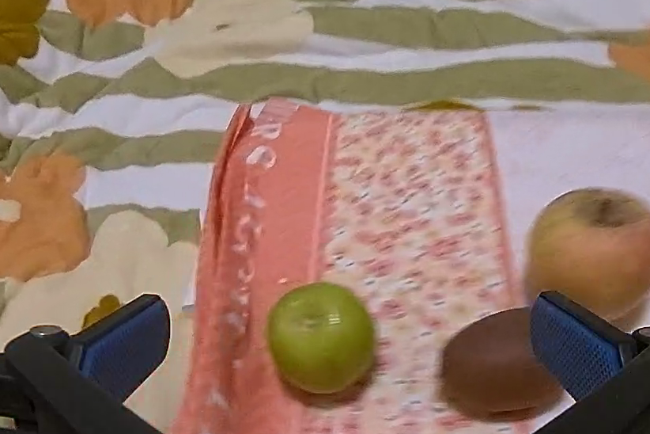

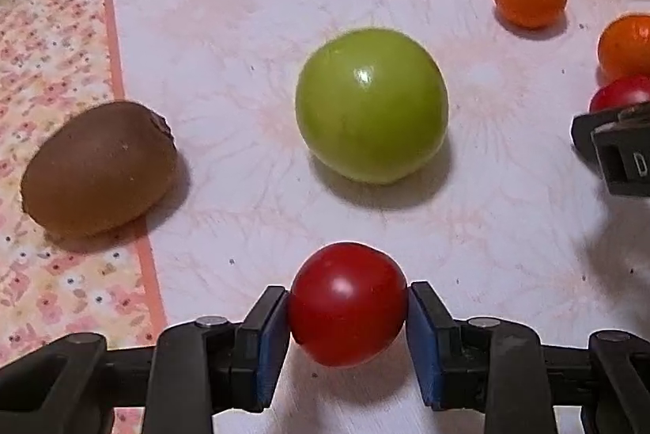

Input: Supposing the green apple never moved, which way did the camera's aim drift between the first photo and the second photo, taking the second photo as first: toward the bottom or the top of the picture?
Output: the top
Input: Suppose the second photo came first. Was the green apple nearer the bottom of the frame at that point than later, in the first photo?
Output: no
